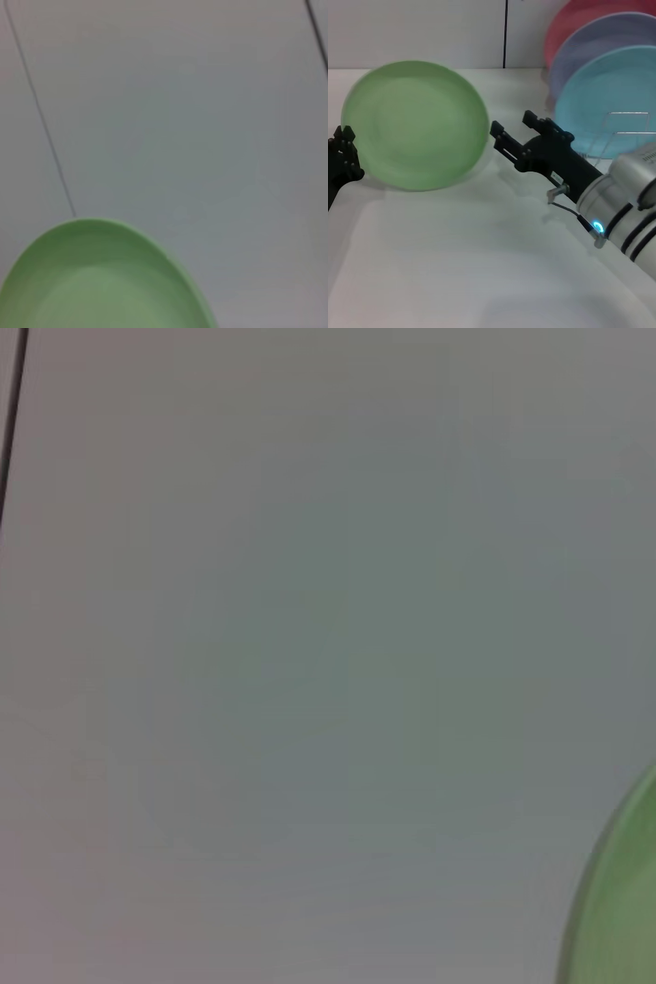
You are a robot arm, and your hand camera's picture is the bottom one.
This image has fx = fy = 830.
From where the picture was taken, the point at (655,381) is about 17.9 inches away.
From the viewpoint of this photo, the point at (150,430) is 16.2 inches away.
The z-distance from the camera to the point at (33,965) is 16.1 inches.
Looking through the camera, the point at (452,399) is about 17.2 inches away.
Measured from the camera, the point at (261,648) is 16.7 inches away.
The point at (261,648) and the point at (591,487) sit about 7.8 inches from each other.
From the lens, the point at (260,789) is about 16.7 inches away.
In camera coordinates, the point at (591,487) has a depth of 17.7 inches.
